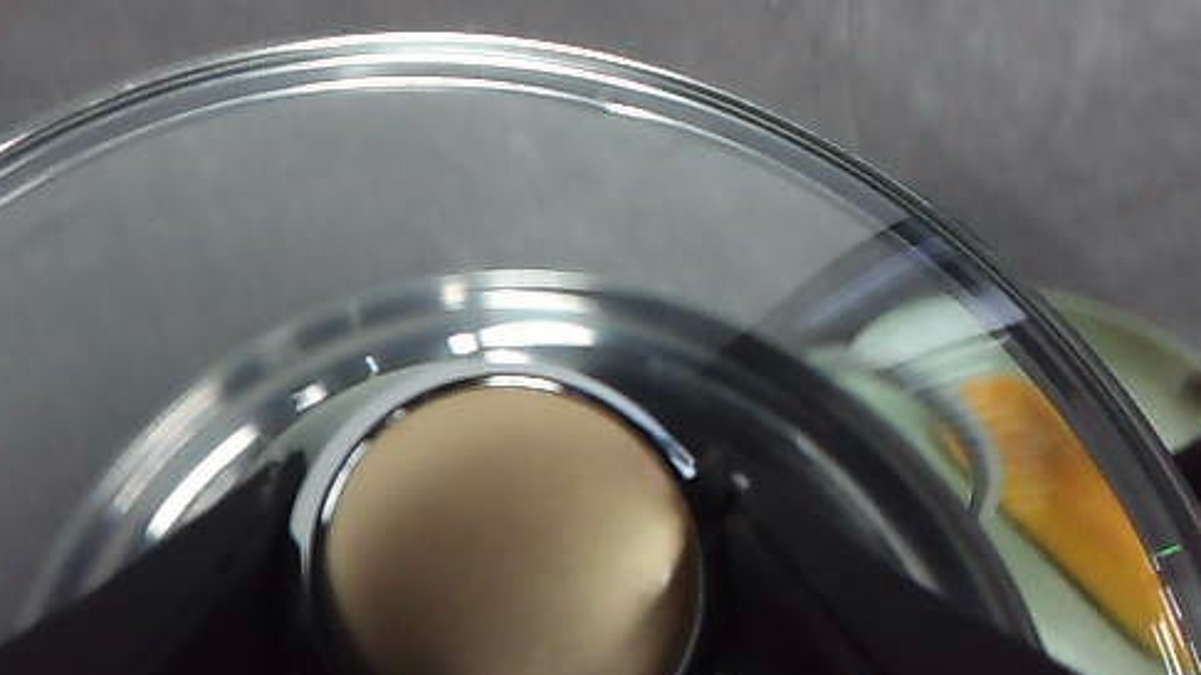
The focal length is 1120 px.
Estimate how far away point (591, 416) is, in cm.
11.5
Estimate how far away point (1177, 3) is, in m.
0.704
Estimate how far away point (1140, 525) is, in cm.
16.9
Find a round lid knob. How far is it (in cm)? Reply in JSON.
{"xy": [515, 572], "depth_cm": 10.6}
